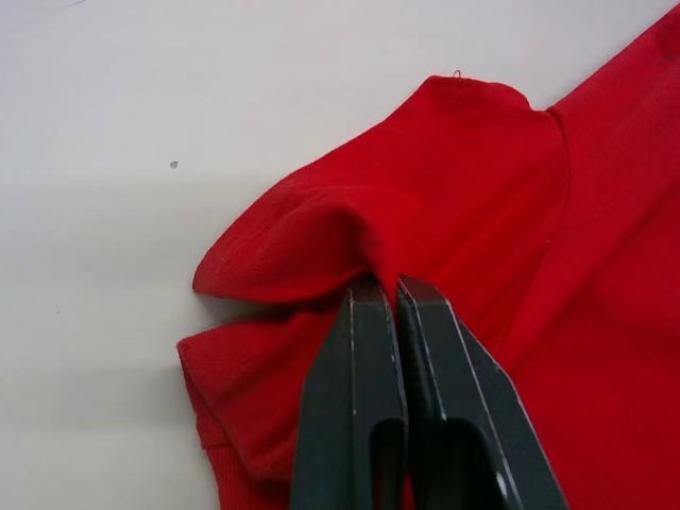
Find the distance between pixel (107, 393) and the camera.
4 in.
distance camera pixel (235, 405)
4 in.
What is the distance between the camera and pixel (177, 439)?
4 in.
Determine the distance from pixel (235, 405) to pixel (550, 274).
4 in.
distance camera pixel (550, 274)
5 in.
Which has the larger depth value, pixel (626, 303) or pixel (189, 455)?
Pixel (626, 303).
Is distance camera to pixel (606, 111) smaller than 10 in?
Yes.
